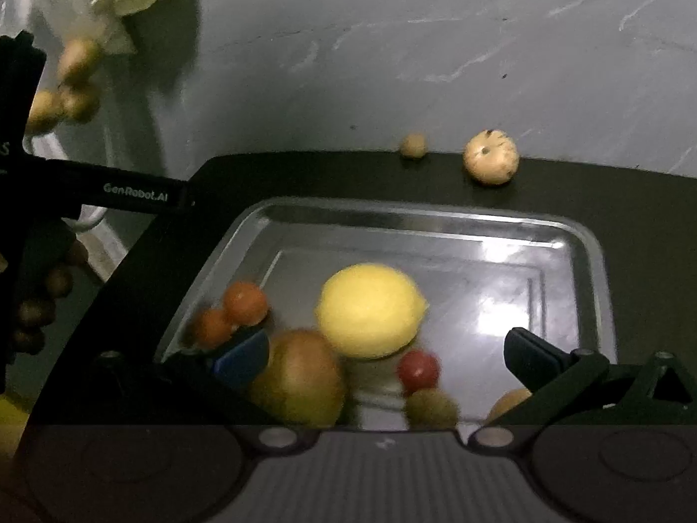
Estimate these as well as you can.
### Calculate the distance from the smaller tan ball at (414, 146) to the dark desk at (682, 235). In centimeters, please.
27.3

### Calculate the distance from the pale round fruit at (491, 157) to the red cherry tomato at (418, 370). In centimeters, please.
19.2

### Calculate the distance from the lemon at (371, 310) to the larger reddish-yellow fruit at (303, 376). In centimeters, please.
5.3

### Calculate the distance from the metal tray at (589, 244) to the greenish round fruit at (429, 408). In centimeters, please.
17.9

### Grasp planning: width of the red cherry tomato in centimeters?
2.4

